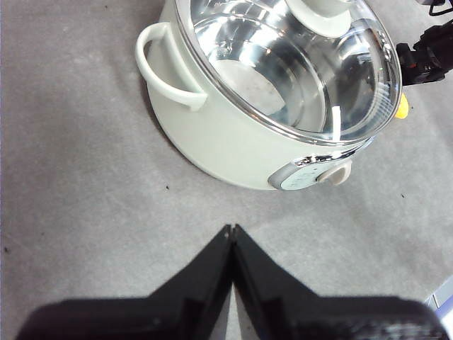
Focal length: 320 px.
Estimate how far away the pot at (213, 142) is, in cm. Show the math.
True size ≈ 25.3 cm
Edges: (148, 95), (403, 95)
Size in the image = 403 - 148 = 255 px
Distance = focal length * true size / size in the image = 320 * 25.3 / 255 = 31.7 cm
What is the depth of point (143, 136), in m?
0.36
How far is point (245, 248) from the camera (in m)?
0.11
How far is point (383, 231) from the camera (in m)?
0.44
